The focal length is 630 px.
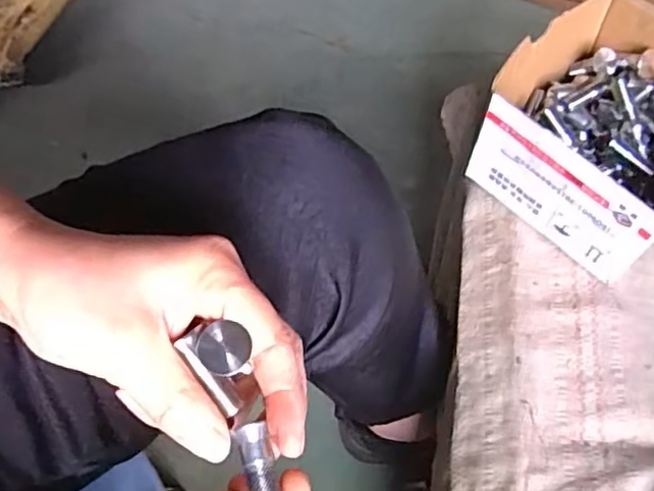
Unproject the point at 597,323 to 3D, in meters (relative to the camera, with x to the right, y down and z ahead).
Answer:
(0.176, 0.051, 0.408)

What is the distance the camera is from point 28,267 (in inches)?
8.75

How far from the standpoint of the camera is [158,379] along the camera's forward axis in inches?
8.60

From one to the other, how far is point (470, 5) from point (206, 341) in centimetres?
95.3

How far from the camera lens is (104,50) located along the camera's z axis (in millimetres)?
998

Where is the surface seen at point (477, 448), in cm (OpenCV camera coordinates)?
(9.0, 12.2, 37.4)

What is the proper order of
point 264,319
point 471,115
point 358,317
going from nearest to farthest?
point 264,319 → point 358,317 → point 471,115

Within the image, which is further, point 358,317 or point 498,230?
point 498,230

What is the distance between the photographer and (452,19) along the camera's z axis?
3.353 feet

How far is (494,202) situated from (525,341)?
0.365 ft

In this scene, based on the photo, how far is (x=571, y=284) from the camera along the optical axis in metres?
0.42

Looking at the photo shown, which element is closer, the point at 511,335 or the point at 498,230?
the point at 511,335

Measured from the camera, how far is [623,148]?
0.42 metres

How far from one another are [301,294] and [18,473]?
213 mm

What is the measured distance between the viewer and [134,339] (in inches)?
8.48

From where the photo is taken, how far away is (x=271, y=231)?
0.948 feet

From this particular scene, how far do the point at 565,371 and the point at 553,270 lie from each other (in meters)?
0.07

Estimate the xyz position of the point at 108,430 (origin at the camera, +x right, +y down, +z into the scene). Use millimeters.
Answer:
(-126, 107, 364)

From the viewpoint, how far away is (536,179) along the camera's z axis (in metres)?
0.41

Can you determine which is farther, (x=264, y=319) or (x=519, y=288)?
(x=519, y=288)

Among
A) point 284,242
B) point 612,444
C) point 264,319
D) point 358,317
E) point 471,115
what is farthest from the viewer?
point 471,115

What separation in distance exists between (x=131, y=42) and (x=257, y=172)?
811mm

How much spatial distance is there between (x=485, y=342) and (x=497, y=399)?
0.130ft
